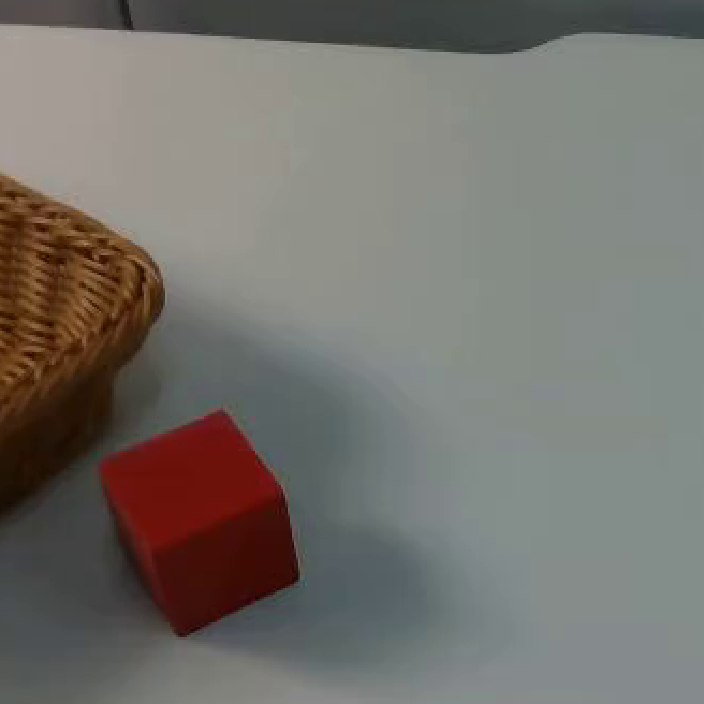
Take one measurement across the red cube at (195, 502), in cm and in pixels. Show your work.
Real size ~ 6.8 cm
Edge pixels: (162, 434), (245, 606)
Size in the image = sqrt((245 - 162)**2 + (606 - 434)**2) = 191 px
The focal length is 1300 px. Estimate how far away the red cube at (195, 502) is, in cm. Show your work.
Distance = focal length * real size / size in the image = 1300 * 6.8 / 191 = 46.3 cm
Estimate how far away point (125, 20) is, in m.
0.823
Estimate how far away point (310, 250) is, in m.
0.618
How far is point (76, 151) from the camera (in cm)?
66.7
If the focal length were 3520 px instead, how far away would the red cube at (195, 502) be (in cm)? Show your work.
Distance = focal length * real size / size in the image = 3520 * 6.8 / 191 = 125.3 cm
